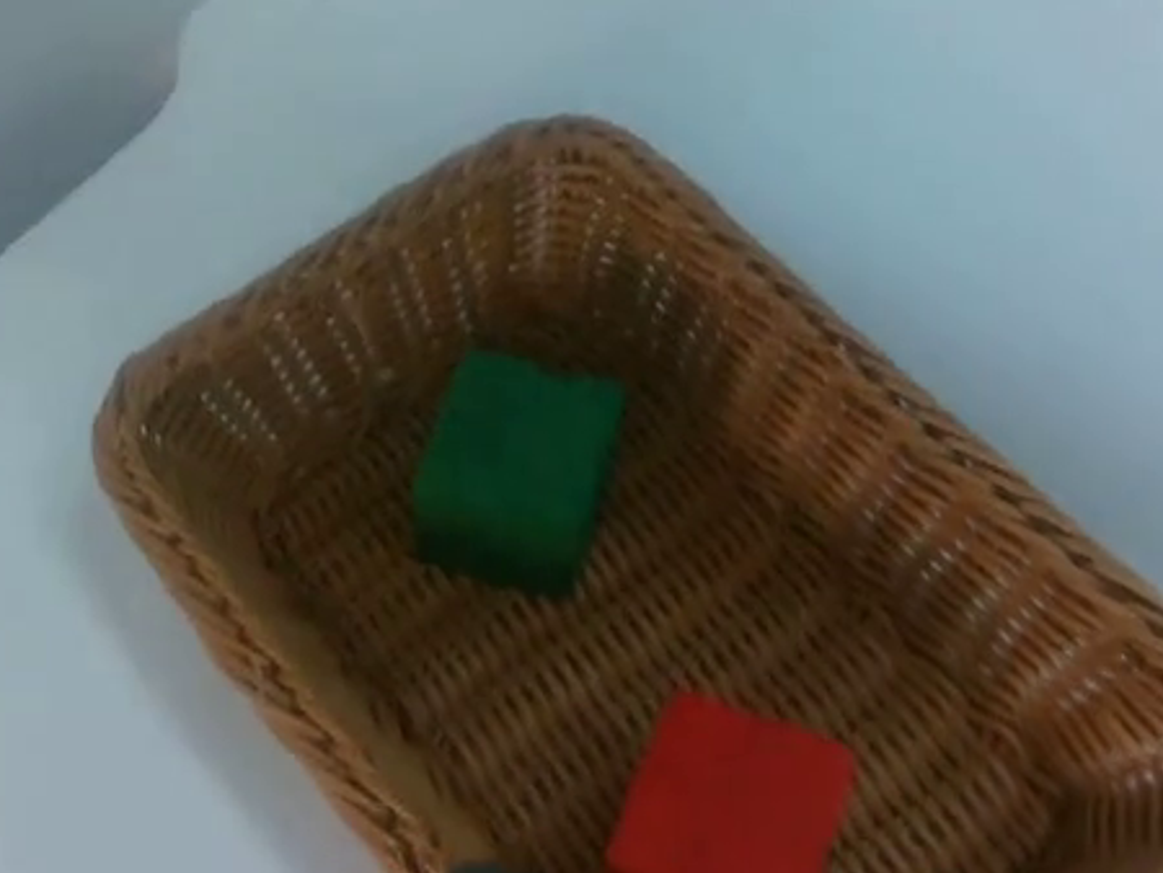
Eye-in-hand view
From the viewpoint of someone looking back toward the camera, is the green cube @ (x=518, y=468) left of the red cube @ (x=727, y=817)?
no
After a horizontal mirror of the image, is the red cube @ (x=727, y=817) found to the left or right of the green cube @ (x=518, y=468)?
left
